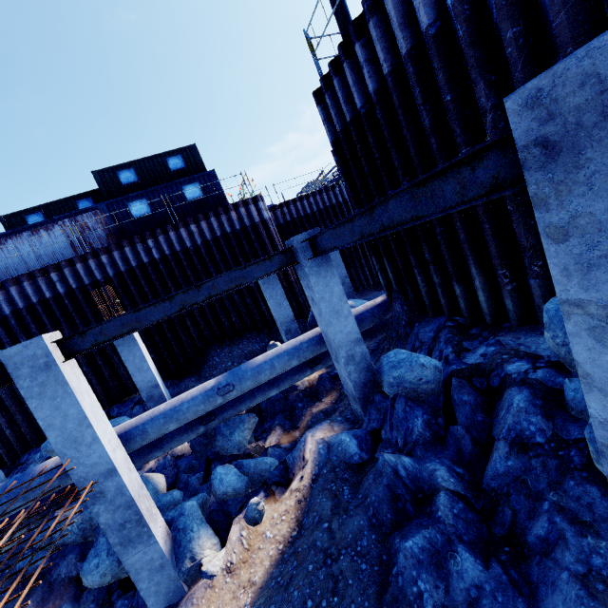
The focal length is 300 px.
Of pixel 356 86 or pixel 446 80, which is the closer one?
pixel 446 80

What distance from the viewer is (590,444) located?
2621mm

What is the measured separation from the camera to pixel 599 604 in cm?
230

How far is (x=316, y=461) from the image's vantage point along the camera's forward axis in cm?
582

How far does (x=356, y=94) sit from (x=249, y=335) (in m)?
11.4

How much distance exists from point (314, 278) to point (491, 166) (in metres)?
4.06

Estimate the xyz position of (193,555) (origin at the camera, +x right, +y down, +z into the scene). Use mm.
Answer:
(-2058, 4672, 5652)

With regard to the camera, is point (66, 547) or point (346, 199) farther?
point (346, 199)

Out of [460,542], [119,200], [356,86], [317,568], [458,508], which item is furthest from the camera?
[119,200]

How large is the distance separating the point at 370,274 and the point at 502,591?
20.0 m

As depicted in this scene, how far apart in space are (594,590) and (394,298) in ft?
19.2

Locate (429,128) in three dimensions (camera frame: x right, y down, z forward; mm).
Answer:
(2086, -2905, 5039)

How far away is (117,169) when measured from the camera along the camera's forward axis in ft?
58.0

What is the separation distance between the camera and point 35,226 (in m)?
14.5

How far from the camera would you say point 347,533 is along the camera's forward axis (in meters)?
4.07

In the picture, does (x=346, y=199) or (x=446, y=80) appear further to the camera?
(x=346, y=199)

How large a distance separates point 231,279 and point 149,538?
4.74m

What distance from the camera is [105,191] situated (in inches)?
690

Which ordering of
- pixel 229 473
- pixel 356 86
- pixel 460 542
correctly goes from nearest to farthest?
pixel 460 542
pixel 356 86
pixel 229 473

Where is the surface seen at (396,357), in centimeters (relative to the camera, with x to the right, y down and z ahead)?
(170, 98, 557)

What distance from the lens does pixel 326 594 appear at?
11.7ft

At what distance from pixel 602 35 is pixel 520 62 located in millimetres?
3147

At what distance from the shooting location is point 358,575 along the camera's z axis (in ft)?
11.7
